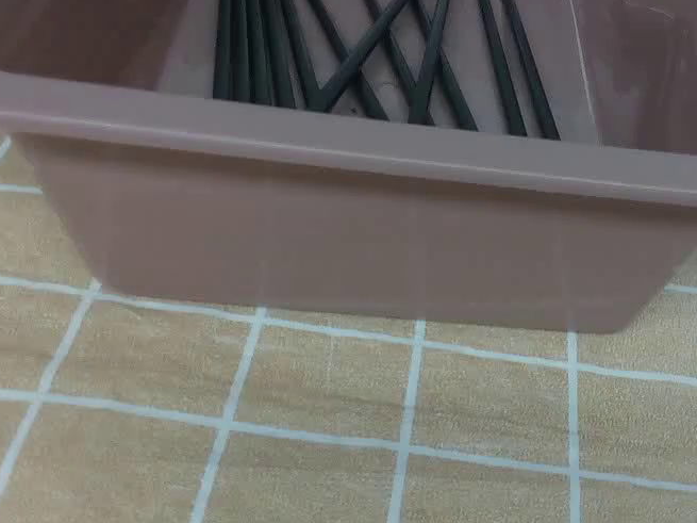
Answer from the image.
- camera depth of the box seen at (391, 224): 9.9 in
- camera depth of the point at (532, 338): 11.8 in
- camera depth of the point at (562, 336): 11.9 in
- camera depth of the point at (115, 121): 8.3 in
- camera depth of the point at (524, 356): 11.6 in
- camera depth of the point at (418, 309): 11.6 in
